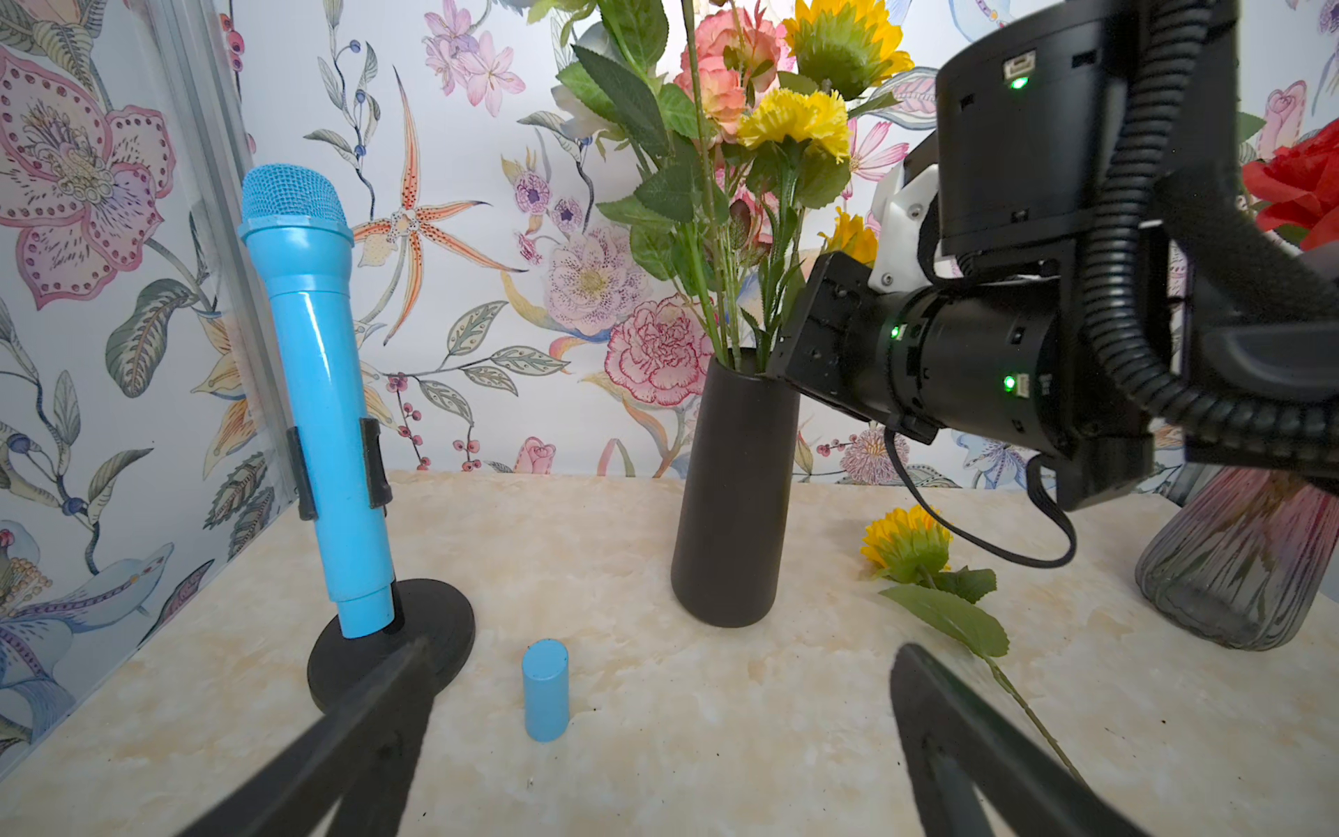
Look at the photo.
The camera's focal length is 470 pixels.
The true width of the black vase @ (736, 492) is 8.1 centimeters.
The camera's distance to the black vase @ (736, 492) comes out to 35.2 centimeters.
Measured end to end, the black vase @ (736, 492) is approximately 20.3 centimeters.
